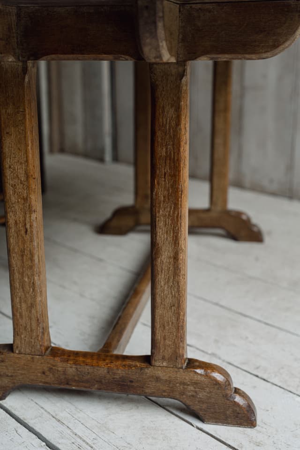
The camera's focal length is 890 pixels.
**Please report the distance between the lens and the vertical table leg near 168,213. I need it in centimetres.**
Roughly 186.1 centimetres

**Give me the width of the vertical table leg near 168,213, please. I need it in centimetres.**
Roughly 7.4 centimetres

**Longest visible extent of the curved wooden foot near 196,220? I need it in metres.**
Roughly 0.511 metres

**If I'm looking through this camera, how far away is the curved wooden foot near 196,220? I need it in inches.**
Roughly 112.4 inches

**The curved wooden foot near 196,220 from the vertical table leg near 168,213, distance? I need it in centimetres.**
Roughly 99.9 centimetres

